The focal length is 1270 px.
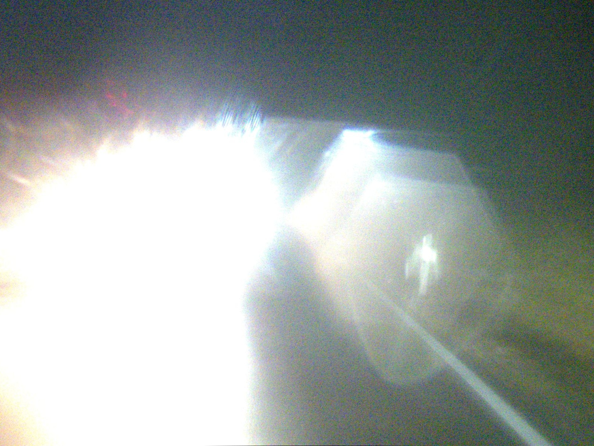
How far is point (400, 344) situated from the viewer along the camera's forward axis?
13515 mm

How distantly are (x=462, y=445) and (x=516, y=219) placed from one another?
19911mm

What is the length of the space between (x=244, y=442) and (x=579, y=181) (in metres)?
20.5

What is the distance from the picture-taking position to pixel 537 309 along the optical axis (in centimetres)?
1718

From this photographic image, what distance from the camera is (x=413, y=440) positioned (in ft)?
26.3

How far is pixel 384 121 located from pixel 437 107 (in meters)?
15.8

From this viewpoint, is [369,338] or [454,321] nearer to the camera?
[369,338]

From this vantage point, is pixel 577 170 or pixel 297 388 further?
pixel 577 170

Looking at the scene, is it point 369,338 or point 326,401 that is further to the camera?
point 369,338

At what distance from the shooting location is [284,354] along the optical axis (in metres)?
12.6

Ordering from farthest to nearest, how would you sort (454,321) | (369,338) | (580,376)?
1. (454,321)
2. (369,338)
3. (580,376)

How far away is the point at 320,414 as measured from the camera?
893 cm

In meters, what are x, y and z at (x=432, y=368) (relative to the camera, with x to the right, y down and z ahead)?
(1.24, 1.33, 11.69)

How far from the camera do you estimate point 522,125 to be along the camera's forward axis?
34.7 m

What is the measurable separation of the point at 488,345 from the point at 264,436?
18.4 ft

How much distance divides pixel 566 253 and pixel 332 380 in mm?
11159

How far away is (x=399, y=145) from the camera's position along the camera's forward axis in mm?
56338

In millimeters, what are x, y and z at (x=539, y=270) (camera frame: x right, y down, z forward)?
(4039, 785, 21140)

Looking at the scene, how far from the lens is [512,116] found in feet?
118

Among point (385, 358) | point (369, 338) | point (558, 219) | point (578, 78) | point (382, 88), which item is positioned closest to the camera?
point (385, 358)

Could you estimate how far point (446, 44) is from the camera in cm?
4339

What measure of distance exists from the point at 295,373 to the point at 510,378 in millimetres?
1876

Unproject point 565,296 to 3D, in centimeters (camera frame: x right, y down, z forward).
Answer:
(373, 102, 1762)
